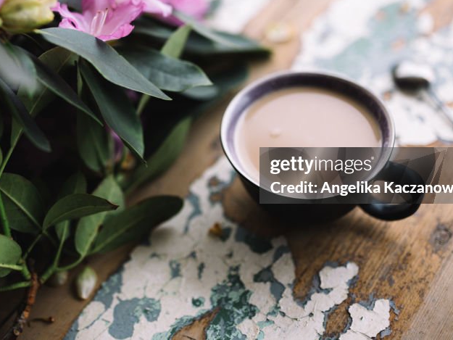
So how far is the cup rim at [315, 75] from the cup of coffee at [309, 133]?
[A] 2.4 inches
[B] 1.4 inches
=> B
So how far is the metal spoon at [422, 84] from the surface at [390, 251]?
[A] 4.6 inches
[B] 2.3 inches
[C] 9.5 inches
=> A
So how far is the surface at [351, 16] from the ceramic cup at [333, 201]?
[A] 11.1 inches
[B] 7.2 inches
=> B
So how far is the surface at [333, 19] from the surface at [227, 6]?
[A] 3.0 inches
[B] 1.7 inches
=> A
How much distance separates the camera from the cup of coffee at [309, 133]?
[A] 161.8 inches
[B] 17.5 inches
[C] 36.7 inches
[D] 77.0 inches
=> B
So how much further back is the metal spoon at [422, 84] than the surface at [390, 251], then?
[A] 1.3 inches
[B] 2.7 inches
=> B
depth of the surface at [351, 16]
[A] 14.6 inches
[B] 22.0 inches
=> B
